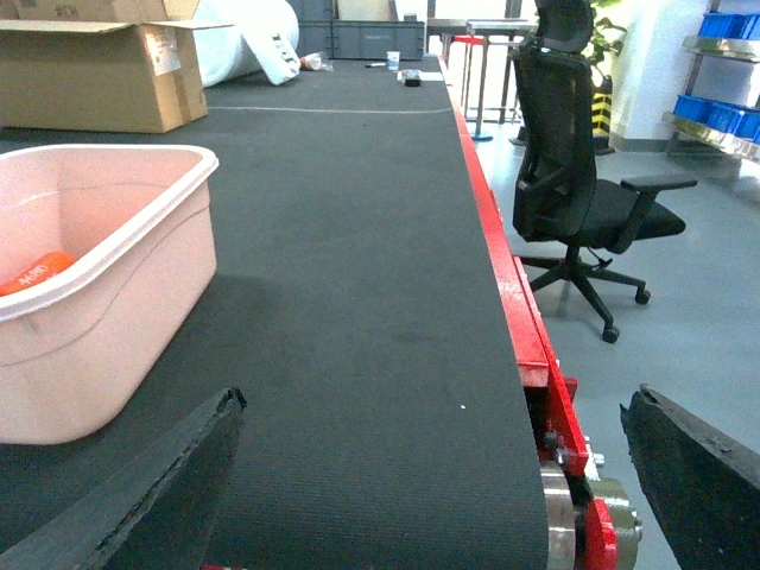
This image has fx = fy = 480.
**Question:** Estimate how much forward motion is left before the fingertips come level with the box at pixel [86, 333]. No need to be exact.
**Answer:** That'd be 18 centimetres.

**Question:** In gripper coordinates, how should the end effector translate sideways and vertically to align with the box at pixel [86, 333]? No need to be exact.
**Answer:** It's 21 centimetres to the left and 11 centimetres down.

